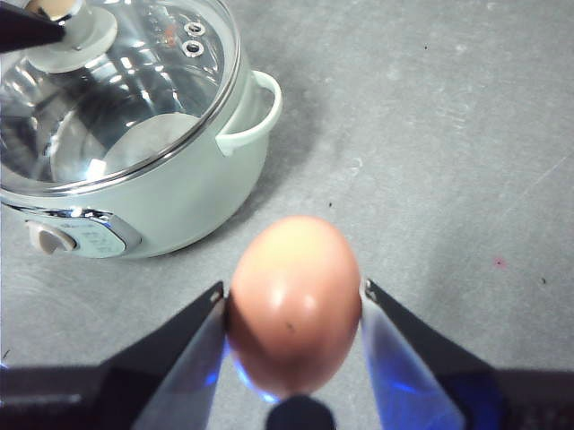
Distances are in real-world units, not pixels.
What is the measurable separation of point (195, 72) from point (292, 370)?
33.4cm

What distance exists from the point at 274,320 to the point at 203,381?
0.023 metres

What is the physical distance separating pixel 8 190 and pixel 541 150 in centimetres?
46.4

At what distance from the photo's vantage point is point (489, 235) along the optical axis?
1.210ft

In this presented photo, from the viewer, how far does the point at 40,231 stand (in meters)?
0.307

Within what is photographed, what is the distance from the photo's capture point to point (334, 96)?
0.469m

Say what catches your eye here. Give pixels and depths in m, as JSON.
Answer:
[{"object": "egg", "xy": [294, 299], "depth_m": 0.110}]

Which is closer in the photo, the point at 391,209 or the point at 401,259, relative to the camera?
the point at 401,259

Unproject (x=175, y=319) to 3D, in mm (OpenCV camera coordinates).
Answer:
(-29, 26, 100)

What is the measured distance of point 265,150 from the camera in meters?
0.394

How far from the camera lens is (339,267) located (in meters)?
0.120

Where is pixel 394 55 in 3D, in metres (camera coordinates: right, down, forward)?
(0.120, -0.191, 0.488)

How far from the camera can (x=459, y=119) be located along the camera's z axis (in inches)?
17.00

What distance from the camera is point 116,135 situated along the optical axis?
44.2 centimetres

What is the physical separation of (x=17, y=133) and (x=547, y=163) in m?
0.499

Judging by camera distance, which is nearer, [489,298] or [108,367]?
[108,367]

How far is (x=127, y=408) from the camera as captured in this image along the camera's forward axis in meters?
0.065

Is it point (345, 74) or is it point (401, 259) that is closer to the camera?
point (401, 259)
